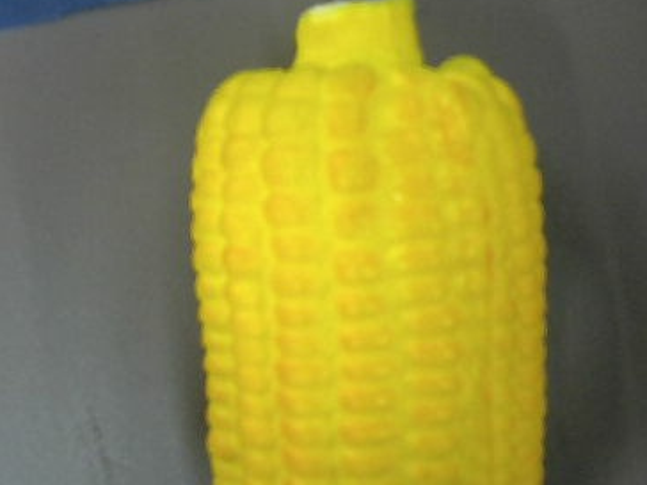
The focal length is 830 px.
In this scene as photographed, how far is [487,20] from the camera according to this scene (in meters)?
0.149

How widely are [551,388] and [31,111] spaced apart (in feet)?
0.358

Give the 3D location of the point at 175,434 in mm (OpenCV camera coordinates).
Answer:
(-28, 36, 155)

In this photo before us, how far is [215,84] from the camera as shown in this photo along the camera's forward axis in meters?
0.147

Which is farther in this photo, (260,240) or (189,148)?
(189,148)

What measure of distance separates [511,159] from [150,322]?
7.5 cm

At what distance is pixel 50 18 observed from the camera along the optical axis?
0.143 meters

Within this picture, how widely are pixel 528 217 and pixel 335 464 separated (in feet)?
0.139

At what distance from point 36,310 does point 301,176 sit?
70 millimetres

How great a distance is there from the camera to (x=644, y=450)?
0.533ft

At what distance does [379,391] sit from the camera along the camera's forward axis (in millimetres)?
107

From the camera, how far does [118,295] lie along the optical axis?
0.494 feet

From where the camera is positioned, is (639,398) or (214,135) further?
(639,398)

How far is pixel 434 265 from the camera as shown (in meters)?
0.106

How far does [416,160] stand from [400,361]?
0.085 feet

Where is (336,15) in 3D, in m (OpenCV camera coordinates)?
(0.002, -0.031, 0.115)

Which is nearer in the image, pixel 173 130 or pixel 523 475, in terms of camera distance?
pixel 523 475

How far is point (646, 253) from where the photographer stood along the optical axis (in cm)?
15.7

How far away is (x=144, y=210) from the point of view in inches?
5.86

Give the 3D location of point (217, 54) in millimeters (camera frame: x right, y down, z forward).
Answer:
(-19, -33, 146)

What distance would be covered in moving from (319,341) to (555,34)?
0.078m
